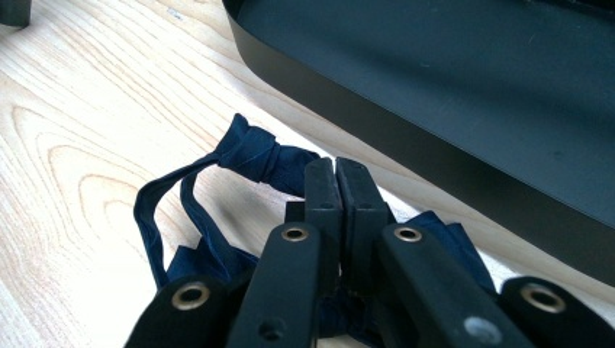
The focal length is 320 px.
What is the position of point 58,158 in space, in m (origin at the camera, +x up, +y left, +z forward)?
(0.007, 0.122, 0.154)

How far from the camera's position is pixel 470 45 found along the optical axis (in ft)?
0.552

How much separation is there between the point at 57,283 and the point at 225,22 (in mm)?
166

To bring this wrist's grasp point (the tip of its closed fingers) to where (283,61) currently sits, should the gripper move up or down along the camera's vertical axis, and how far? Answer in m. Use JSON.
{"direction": "up", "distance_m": 0.057}

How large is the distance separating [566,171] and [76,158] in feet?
0.723

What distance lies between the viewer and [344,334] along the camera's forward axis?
8.9 cm

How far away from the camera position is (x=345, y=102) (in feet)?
0.429

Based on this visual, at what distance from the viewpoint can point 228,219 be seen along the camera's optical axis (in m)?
0.132

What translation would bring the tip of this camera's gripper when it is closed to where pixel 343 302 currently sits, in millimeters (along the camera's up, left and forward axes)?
(-30, -1, -24)

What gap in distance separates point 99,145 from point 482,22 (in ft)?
0.708

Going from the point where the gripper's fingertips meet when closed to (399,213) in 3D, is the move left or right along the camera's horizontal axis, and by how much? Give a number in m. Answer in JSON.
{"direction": "right", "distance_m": 0.029}

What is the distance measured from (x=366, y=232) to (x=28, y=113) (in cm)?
19.6

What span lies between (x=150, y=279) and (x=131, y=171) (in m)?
0.057

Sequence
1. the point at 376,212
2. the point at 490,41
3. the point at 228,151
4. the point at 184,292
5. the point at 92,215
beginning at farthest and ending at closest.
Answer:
the point at 490,41, the point at 92,215, the point at 228,151, the point at 376,212, the point at 184,292

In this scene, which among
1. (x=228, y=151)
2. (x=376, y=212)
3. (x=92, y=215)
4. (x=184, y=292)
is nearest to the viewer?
(x=184, y=292)

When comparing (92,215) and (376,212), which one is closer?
(376,212)

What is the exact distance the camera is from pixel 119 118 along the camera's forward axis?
0.164 meters

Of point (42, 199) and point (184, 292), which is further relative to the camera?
point (42, 199)

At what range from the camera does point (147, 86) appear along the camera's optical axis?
17.5 centimetres

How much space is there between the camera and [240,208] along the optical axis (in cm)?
13.4

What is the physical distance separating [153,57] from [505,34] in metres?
0.201

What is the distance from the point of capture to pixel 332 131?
0.494 feet

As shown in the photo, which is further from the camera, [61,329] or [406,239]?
[61,329]

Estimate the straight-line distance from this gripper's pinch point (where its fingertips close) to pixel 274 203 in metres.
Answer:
0.027

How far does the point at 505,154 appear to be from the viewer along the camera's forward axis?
0.440 feet

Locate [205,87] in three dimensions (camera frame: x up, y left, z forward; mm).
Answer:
(47, 55, 172)

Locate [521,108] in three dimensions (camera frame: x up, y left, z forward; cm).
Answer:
(3.1, -10.0, 14.6)
